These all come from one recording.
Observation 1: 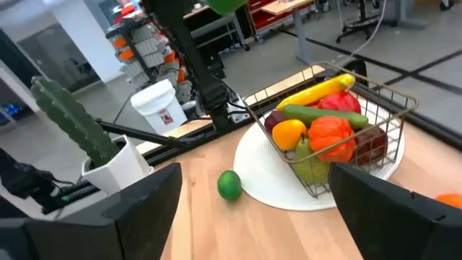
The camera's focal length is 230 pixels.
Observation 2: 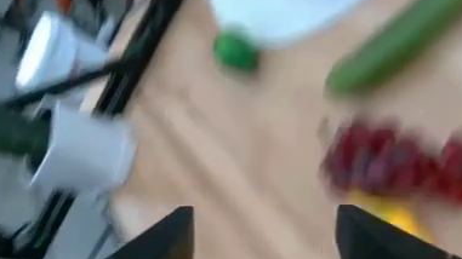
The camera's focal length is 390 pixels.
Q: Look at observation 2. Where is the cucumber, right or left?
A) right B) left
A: A
